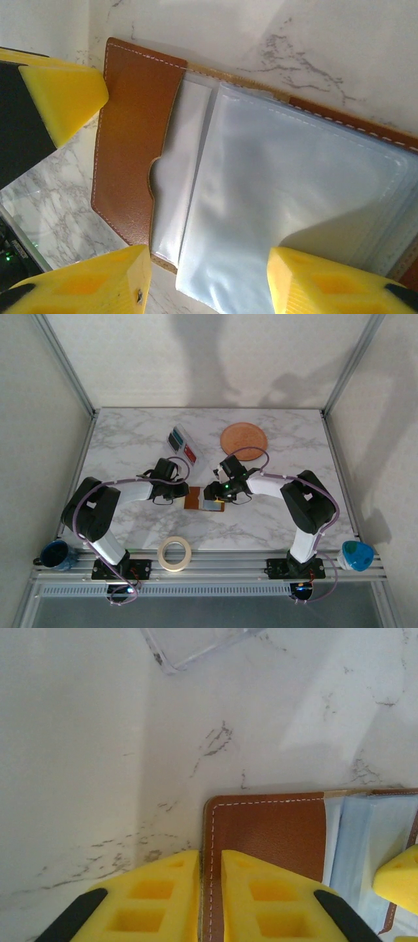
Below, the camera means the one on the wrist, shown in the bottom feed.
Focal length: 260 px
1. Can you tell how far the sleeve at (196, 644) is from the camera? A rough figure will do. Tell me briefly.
From where the picture was taken, the sleeve at (196, 644) is about 8 cm away.
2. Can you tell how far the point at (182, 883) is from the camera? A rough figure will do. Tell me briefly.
From where the picture was taken, the point at (182, 883) is about 7 cm away.
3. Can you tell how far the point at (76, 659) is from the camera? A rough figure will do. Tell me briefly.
From where the picture was taken, the point at (76, 659) is about 6 cm away.
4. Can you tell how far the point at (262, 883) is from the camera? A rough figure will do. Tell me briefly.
From where the picture was taken, the point at (262, 883) is about 7 cm away.
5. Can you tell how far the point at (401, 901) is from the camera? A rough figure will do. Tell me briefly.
From where the picture was taken, the point at (401, 901) is about 15 cm away.
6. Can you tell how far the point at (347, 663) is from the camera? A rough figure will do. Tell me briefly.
From where the picture was taken, the point at (347, 663) is about 11 cm away.
